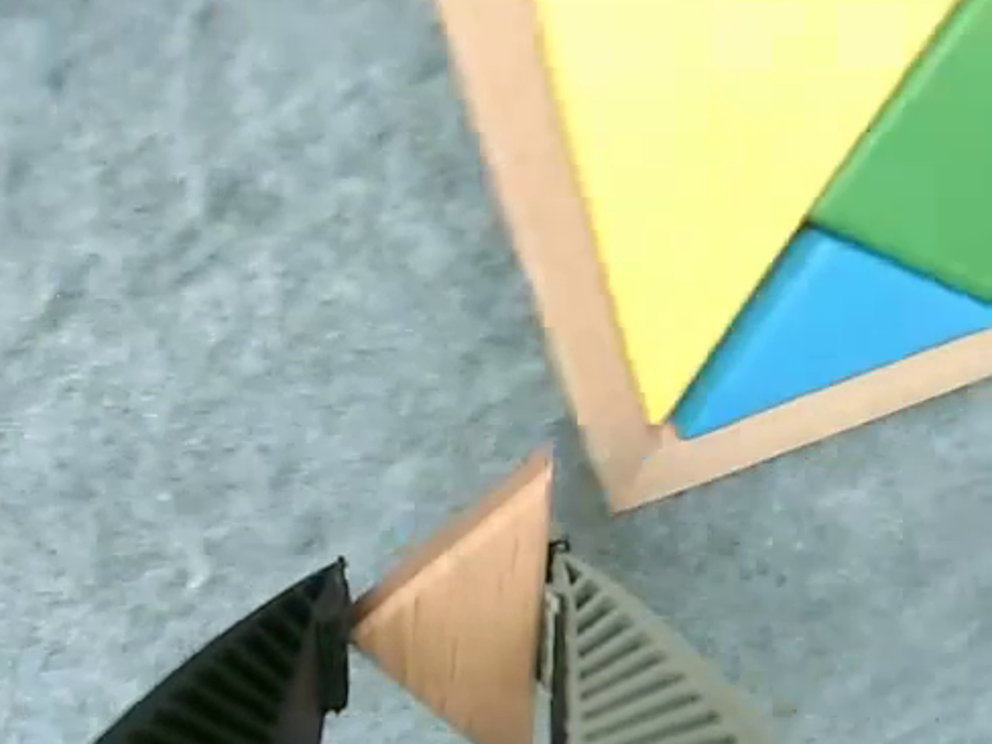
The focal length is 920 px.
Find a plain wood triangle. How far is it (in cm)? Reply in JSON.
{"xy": [448, 625], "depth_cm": 11.6}
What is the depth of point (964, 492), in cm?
16.0
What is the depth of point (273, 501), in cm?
15.2
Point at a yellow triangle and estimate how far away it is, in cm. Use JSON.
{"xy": [720, 90], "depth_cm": 10.9}
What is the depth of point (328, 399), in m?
0.14
